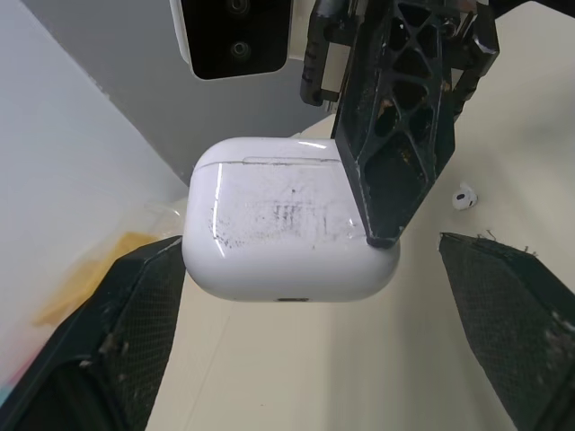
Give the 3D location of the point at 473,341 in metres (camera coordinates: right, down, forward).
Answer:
(0.044, 0.030, 0.083)

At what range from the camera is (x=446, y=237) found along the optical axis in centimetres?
8.9

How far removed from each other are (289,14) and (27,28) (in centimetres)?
86.6

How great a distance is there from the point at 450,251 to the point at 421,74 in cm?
4.5

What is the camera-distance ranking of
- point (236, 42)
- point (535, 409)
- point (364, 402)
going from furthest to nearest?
point (364, 402) → point (236, 42) → point (535, 409)

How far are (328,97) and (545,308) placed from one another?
0.322 ft

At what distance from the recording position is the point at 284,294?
0.09 meters

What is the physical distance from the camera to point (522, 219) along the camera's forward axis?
0.22 meters

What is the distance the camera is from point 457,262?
0.09 metres

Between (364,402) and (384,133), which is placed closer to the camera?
(384,133)

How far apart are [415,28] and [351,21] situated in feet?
0.10

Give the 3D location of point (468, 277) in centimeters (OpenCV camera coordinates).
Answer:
(4.3, 1.5, 8.4)

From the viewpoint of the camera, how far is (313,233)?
0.08 metres

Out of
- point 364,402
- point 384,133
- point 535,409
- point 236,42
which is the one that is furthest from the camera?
point 364,402

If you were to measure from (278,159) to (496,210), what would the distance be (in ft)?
0.66

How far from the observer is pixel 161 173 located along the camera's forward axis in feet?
3.05

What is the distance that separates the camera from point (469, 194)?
0.26 m

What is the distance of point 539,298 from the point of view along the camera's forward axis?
0.06m

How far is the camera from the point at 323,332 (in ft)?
0.81

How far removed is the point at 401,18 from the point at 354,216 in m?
0.05

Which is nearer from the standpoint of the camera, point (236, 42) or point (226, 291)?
point (226, 291)

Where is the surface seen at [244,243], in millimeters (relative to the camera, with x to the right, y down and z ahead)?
(-10, 6, 80)

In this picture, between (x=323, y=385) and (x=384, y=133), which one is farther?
(x=323, y=385)
